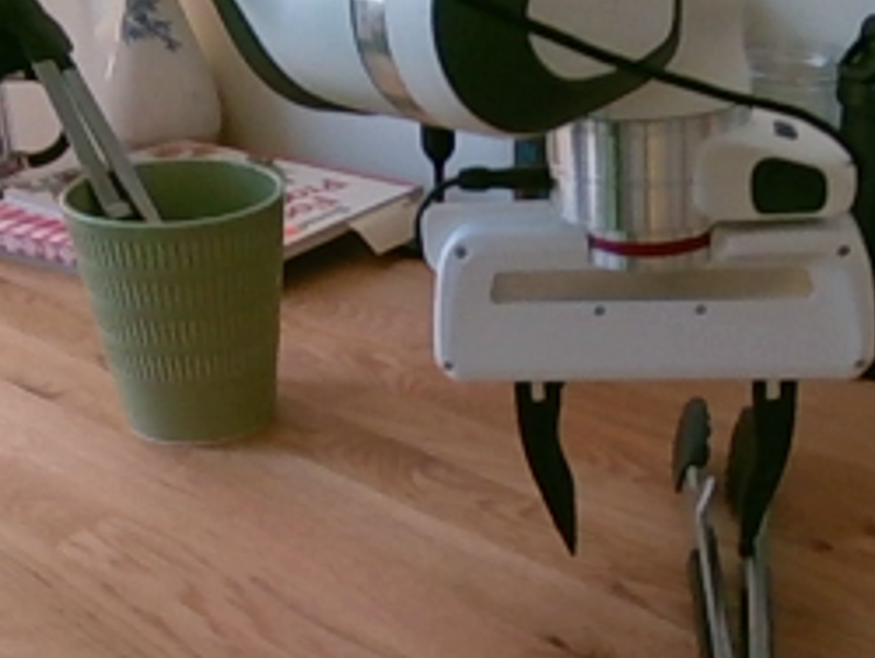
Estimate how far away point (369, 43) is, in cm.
49.2
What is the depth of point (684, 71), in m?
0.540
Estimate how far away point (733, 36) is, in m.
0.550
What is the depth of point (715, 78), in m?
0.547
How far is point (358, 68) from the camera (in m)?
0.507
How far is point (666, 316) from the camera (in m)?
0.610
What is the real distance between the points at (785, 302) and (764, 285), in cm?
1.2
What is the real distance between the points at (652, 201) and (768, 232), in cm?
5.3
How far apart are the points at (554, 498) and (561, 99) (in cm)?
23.1
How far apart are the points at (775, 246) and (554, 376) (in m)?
0.117
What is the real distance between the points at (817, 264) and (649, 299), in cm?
7.4
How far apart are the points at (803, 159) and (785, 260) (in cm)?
4.8
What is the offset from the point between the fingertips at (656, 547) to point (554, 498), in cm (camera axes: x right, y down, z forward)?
-5.1, -2.4, -1.7
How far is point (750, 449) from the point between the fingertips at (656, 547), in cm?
7.6
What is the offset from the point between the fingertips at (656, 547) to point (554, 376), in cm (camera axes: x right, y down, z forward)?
-5.3, -8.0, -5.4
